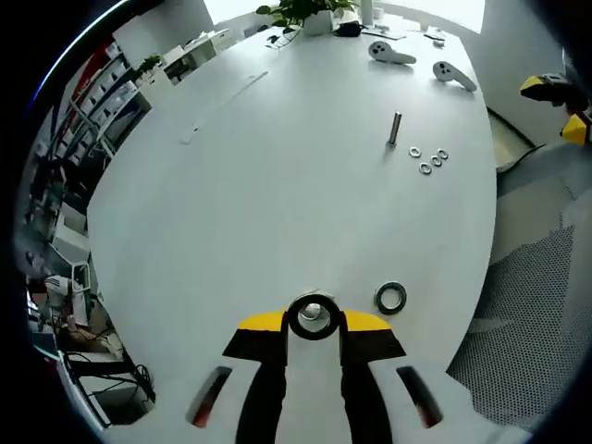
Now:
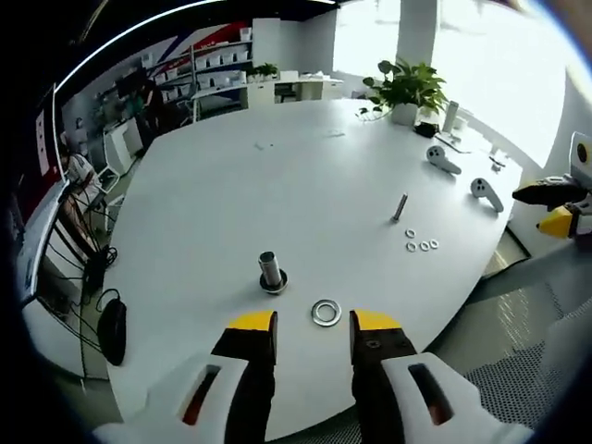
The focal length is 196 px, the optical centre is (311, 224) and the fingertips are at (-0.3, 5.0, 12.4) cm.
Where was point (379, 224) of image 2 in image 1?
[379, 155]
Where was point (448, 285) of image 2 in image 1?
[476, 195]
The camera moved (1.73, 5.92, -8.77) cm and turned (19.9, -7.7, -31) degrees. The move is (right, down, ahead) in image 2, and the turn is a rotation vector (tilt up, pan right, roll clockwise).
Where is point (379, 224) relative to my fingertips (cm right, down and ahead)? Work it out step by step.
Same point in image 1: (379, 155)
Lens distortion: small
Without the rotation = (379, 155) rotated by (-19.9, 7.7, 31) degrees = (416, 274)
Parallax in y = 274 - 224 = 50 px
Pixels from centre = 274 - 224 = 50 px
Depth = (focal length * move down - pixels from centre * move ahead) / parallax = (196 * 5.92 - 50 * (-8.77)) / 50 = (1160.32 - (-438.5)) / 50 = 1598.82 / 50 = 32.0 cm
Right of the camera: about 11.6 cm
Down from the camera: about -0.1 cm
From the fingertips = (right, down, depth) - fingertips = (11.6, -0.1, 32.0) - (-0.3, 5.0, 12.4) = (11.9, -5.1, 19.6) cm
Would closing now pinch that exact spot? no
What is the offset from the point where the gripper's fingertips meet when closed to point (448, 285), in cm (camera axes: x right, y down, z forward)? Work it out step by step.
Same point in image 1: (476, 195)
Lens distortion: too large to triangulate
Depth: about 23.9 cm
Right of the camera: about 21.2 cm
Down from the camera: about 9.4 cm
From the fingertips = (right, down, depth) - fingertips = (21.2, 9.4, 23.9) - (-0.3, 5.0, 12.4) = (21.5, 4.4, 11.5) cm
Would closing now pinch that exact spot? no
